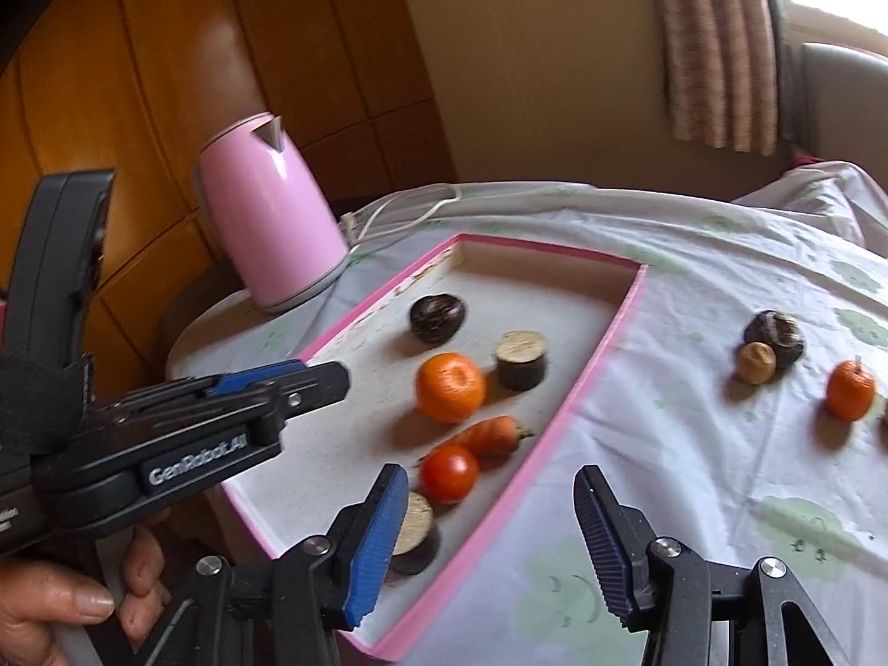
Put a dot at the midpoint of the orange at pixel (449, 385) and the pink kettle: is the orange at pixel (449, 385) to the dot's left or right? Answer: right
If the pink kettle were nudged slightly to the right from the camera's view, would the pink kettle and the dark wrinkled fruit at pixel (435, 316) end up further apart or closer together? Answer: closer together
Moving your eyes downward from the top of the picture, which do you hit first: the orange at pixel (449, 385) or the pink kettle? Answer: the pink kettle
Moving straight from the camera at a steady speed, which of the orange at pixel (449, 385) or the pink kettle would be reached sooner? Answer: the orange
With +z pointing forward from the camera, does the orange at pixel (449, 385) have the lesser z coordinate compared with the pink kettle? Answer: yes
Once the picture is rotated 180 degrees, which would have the smaller top-origin y pixel value, the dark wrinkled fruit at pixel (435, 316) or the pink kettle? Answer: the dark wrinkled fruit
